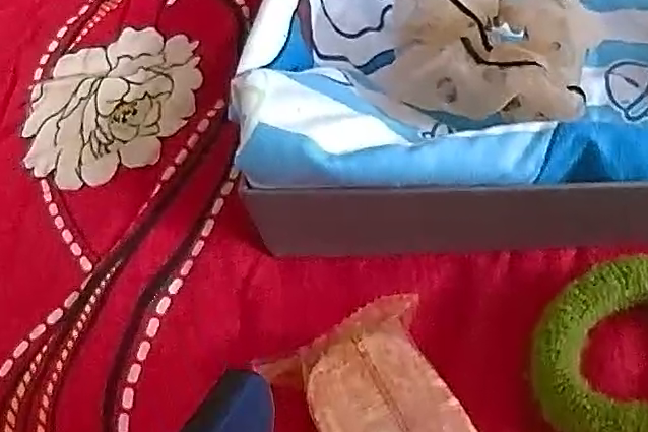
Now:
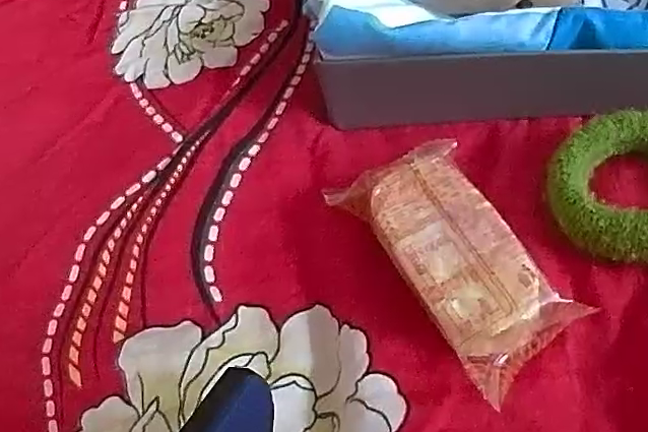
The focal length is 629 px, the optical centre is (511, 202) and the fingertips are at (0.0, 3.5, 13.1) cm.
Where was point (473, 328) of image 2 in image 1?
out of view
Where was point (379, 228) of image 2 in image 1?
[318, 426]
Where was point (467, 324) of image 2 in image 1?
out of view
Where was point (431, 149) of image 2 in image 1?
[383, 317]
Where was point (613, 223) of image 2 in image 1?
[610, 423]
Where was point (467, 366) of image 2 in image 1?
out of view
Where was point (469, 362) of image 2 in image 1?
out of view
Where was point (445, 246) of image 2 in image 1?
out of view
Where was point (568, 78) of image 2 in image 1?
[561, 212]
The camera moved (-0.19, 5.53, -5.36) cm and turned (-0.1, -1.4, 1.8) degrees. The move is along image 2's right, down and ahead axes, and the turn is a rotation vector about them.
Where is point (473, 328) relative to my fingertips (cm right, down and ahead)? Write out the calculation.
In image 1: out of view, so can't triangulate
Depth by eye ≈ 19.2 cm
Right of the camera = (x − centre x) × depth / focal length = (473 − 511) × 19.2 / 629 = -1.2 cm
Down from the camera = (y − centre y) × depth / focal length = (328 − 202) × 19.2 / 629 = 3.8 cm
From the fingertips = (right, down, depth) − fingertips = (-1.2, 3.8, 19.2) − (0.0, 3.5, 13.1) = (-1.2, 0.3, 6.1) cm
Would closing now pinch that exact spot? no
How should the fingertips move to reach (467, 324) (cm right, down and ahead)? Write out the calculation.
In image 1: out of view, so can't triangulate
Depth by eye ≈ 19.3 cm
Right of the camera = (x − centre x) × depth / focal length = (467 − 511) × 19.3 / 629 = -1.4 cm
Down from the camera = (y − centre y) × depth / focal length = (324 − 202) × 19.3 / 629 = 3.7 cm
From the fingertips = (right, down, depth) − fingertips = (-1.4, 3.7, 19.3) − (0.0, 3.5, 13.1) = (-1.4, 0.2, 6.2) cm
Would closing now pinch that exact spot? no
